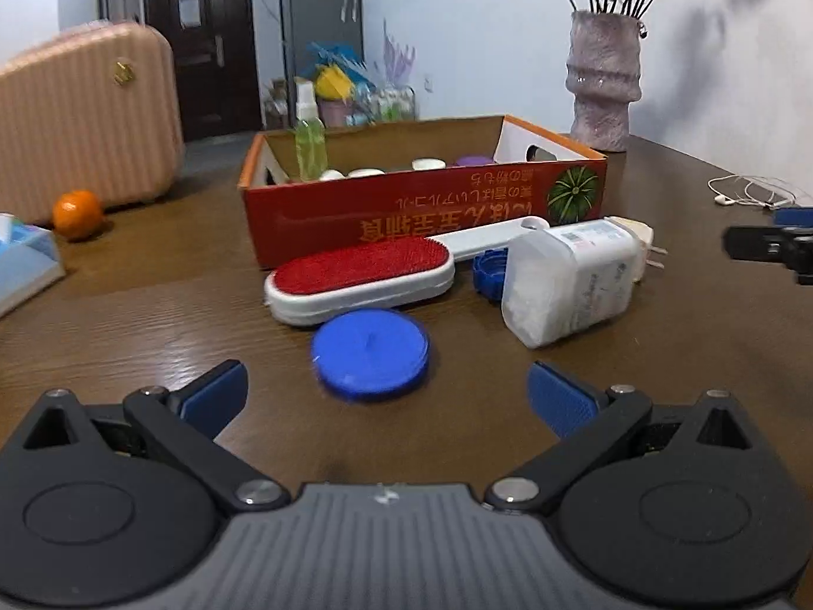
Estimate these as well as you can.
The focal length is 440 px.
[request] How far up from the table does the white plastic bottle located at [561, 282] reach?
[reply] Roughly 6.7 cm.
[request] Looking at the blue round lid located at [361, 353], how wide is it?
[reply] Roughly 6.4 cm.
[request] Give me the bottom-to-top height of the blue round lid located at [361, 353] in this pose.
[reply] Roughly 1.7 cm.
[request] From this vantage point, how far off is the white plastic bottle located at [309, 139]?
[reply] Roughly 48.2 cm.
